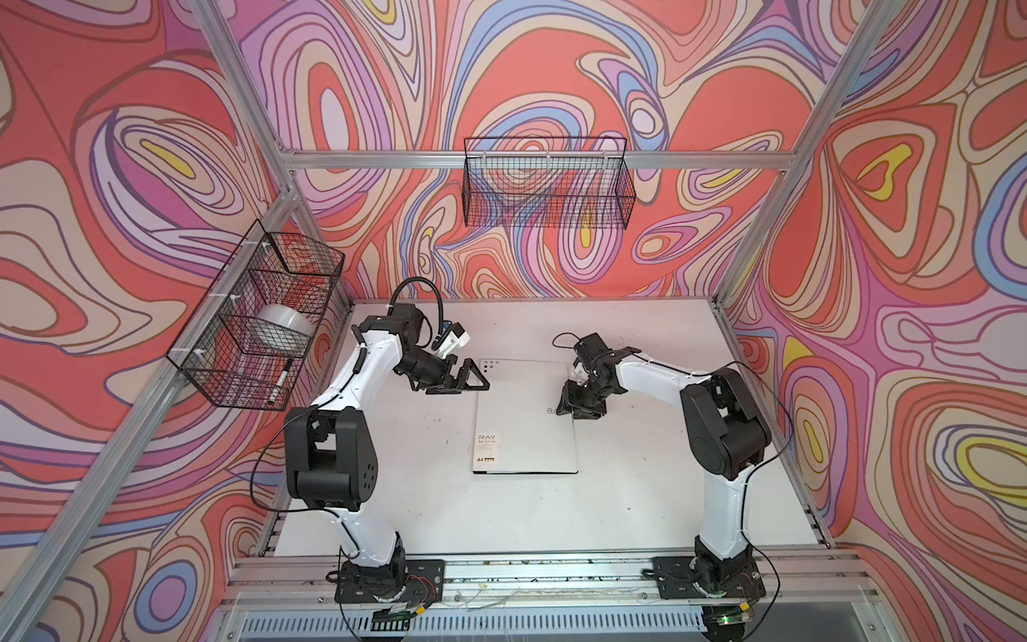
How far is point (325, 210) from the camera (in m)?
1.027
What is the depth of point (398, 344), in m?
0.638
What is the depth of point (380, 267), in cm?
118.7
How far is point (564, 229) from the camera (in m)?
1.108
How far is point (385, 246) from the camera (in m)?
1.129
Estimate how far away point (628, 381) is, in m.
0.723
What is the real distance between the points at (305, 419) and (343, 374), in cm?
8.9
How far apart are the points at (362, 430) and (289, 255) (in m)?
0.708
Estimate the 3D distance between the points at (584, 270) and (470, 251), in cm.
35.2
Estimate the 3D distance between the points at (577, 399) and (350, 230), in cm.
75.9
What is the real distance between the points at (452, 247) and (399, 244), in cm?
15.1
